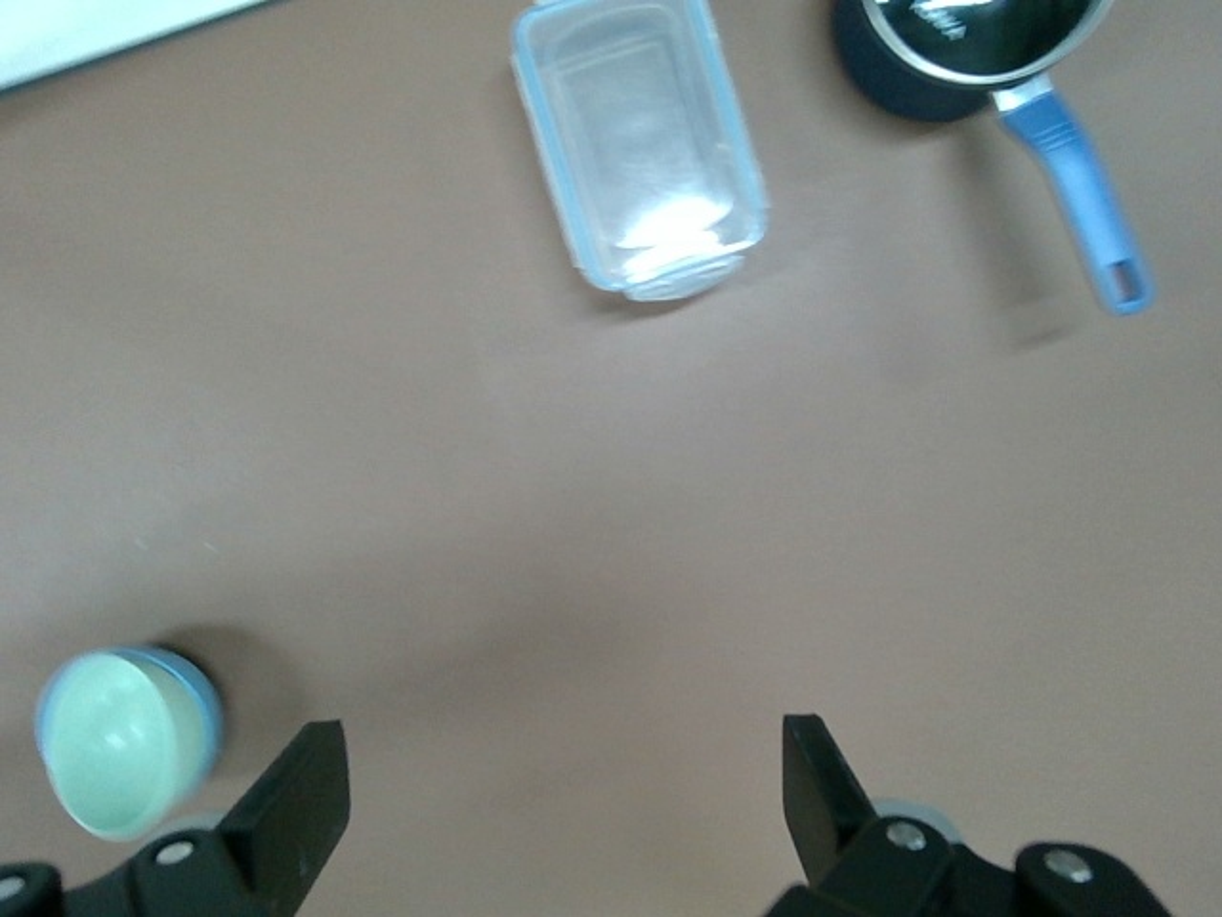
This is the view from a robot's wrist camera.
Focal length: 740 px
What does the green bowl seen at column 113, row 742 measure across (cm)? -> 14.1
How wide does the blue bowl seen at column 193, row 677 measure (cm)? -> 14.3
